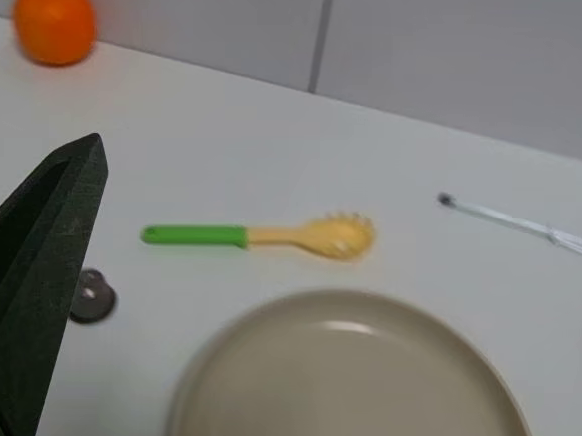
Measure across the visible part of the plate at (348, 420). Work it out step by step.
True span ≈ 21.0 cm
Edges: (172, 405), (518, 410)
Span in the image = √((518 - 172)² + (410 - 405)²) = 346 px
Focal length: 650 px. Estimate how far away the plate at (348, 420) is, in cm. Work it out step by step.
Depth = focal length · true span / span in the image = 650 · 21.0 / 346 = 39.5 cm
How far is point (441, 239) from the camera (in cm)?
53.0
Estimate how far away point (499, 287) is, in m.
0.50
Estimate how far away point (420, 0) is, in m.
0.54
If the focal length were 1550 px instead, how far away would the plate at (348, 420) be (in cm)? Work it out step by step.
Depth = focal length · true span / span in the image = 1550 · 21.0 / 346 = 94.1 cm
